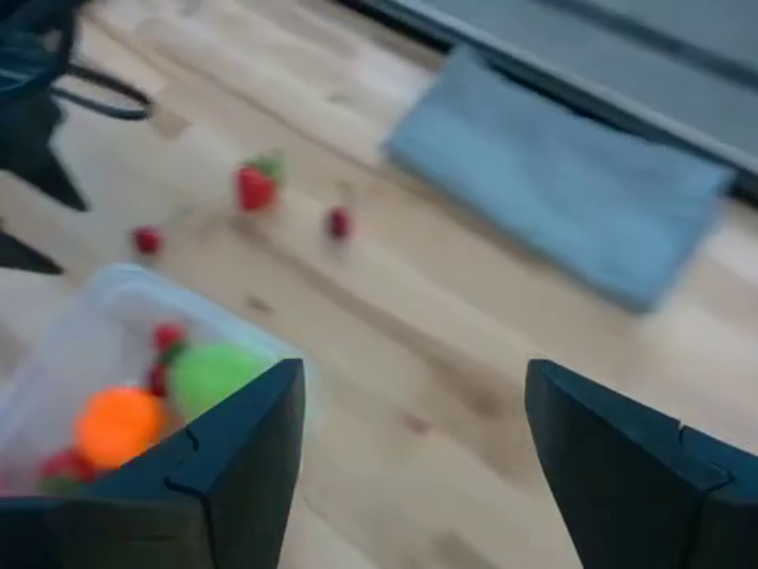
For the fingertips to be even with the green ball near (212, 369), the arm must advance 19.3 centimeters.
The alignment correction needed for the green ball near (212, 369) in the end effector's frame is 11.3 centimeters to the left and 10.4 centimeters down.
